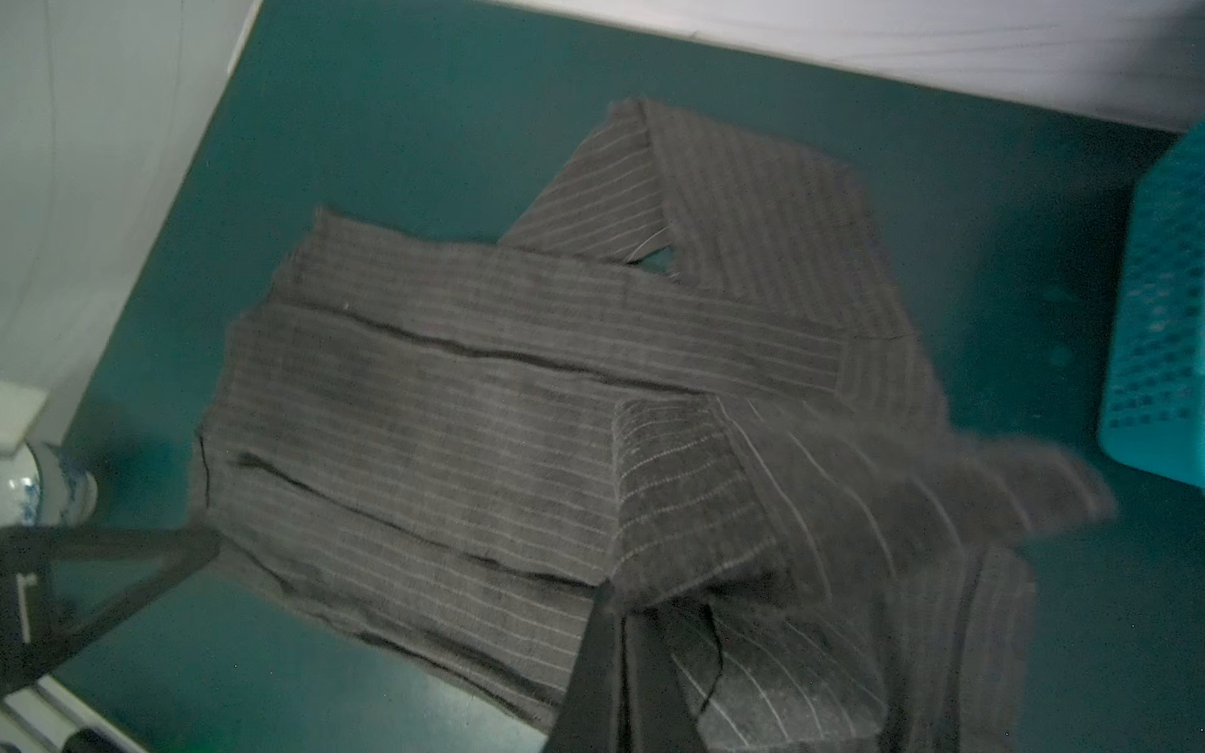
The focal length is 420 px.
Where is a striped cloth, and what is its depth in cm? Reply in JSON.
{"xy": [516, 421], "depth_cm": 35.5}
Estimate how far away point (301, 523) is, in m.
0.372
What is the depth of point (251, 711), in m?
0.356
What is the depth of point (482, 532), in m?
0.344
